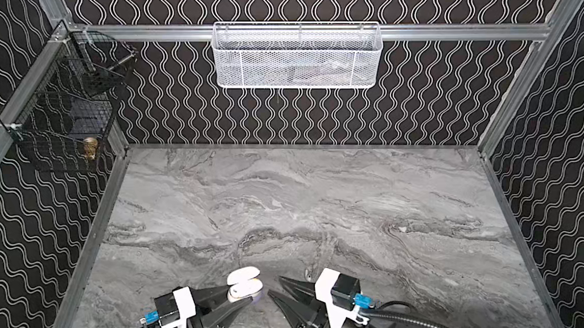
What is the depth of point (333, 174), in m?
1.161
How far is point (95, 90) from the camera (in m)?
0.940
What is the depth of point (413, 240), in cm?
101.8
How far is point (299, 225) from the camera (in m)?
1.047
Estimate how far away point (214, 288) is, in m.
0.576
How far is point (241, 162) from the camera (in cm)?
119.2
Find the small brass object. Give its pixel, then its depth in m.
(90, 143), 0.834 m
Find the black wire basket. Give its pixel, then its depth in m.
(76, 91), 1.018 m
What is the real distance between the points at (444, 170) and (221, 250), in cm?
71.2
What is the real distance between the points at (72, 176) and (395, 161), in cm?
92.5
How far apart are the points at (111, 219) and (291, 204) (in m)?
0.504
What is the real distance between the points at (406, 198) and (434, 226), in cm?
11.3
